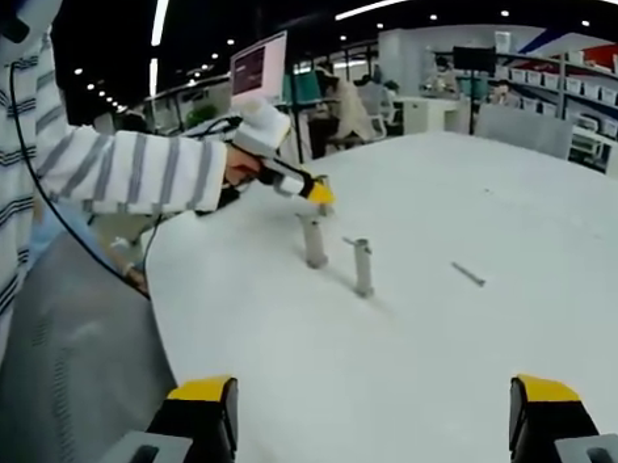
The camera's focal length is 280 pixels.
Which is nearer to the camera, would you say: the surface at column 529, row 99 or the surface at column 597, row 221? The surface at column 597, row 221.
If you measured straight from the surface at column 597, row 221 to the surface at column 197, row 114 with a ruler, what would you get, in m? 3.92m.
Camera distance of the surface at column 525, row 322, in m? 0.20m.
